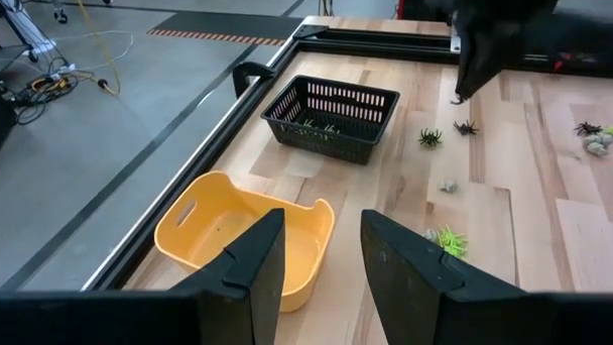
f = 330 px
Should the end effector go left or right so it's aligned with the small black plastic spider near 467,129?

Right, no doubt.

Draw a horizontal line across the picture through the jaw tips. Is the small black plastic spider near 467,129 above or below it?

The small black plastic spider near 467,129 appears above the jaw tips in the picture.

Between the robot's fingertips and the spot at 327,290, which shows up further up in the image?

The robot's fingertips are further up in the image.

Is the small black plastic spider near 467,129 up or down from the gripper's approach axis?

Shift down.

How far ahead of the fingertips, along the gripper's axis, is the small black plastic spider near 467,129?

I'd say 33.8 cm.

